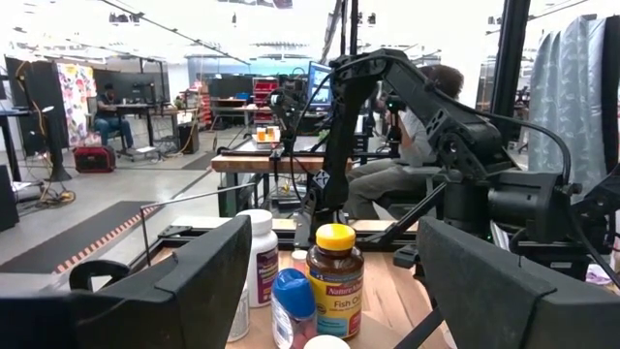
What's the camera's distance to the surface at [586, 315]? approximately 4.9 cm
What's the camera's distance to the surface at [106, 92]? approximately 495.7 cm
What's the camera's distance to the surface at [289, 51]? approximately 509.6 cm
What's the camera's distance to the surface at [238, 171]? approximately 169.3 cm
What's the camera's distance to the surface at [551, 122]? approximately 256.7 cm
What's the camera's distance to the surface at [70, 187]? approximately 382.3 cm
